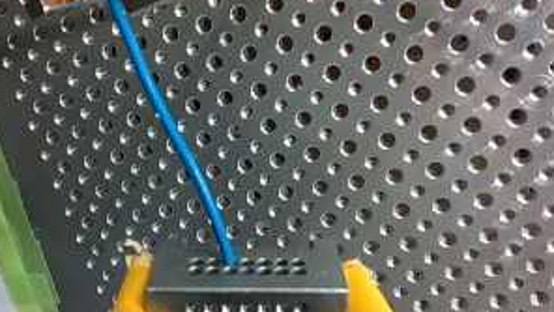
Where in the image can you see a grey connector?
(244,271)

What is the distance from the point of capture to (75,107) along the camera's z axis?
0.337 metres

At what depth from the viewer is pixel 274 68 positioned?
30.3 centimetres

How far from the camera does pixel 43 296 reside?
0.397 metres

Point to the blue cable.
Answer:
[163, 114]

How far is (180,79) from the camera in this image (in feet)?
1.031

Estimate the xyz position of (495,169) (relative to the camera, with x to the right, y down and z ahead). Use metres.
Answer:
(0.108, 0.007, 0.289)

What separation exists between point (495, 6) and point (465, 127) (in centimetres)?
5.7

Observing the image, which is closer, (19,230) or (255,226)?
(255,226)

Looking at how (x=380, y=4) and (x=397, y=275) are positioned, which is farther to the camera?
(x=397, y=275)

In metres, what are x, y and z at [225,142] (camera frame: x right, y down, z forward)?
(-0.029, -0.007, 0.320)

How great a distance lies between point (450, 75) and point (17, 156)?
0.875 ft

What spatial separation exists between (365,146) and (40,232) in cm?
23.0

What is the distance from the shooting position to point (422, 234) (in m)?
0.310

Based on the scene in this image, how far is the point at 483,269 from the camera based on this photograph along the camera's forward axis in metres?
0.308

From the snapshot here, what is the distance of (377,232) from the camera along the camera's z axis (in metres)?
0.316

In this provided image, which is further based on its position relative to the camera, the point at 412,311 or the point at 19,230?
the point at 19,230

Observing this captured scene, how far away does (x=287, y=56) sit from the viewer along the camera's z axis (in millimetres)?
296

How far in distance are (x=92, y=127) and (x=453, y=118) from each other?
0.205 meters
